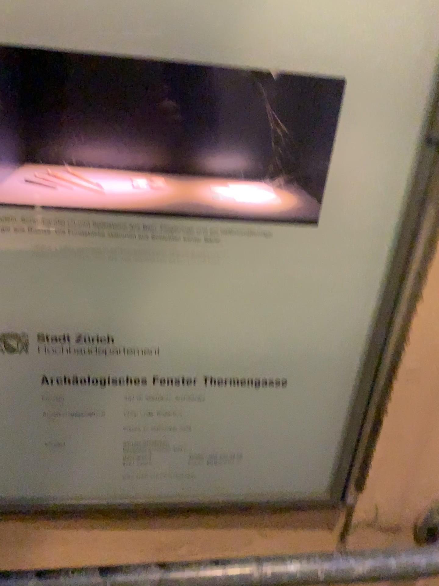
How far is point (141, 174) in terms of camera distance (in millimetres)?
725

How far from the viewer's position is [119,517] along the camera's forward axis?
0.73 metres

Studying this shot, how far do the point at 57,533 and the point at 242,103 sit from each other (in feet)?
2.26

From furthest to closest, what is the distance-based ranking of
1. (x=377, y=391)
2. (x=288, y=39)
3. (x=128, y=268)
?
(x=377, y=391) > (x=128, y=268) > (x=288, y=39)

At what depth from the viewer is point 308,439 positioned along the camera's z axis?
0.69 meters

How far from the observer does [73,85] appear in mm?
678

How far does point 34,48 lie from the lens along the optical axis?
1.51 feet

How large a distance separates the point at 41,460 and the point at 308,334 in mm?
398

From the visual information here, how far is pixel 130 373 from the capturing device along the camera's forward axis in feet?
2.00

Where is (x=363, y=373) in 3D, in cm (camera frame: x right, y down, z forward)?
(19, 11, 64)

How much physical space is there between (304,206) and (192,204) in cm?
15

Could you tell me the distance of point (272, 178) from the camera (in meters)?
0.75

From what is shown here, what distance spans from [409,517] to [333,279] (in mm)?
469

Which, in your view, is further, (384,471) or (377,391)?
(384,471)

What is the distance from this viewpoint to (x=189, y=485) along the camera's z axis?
0.70 meters

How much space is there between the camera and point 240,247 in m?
0.56

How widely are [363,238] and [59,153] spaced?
444 millimetres

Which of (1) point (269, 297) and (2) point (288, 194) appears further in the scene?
(2) point (288, 194)

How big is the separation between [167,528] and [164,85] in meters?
0.66

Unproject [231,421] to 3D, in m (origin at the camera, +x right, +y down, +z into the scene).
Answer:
(0.02, 0.18, 0.66)

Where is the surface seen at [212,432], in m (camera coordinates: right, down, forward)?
(-0.01, 0.20, 0.67)

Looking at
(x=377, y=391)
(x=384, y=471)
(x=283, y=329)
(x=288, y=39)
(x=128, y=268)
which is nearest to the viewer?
(x=288, y=39)

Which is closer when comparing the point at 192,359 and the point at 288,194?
the point at 192,359
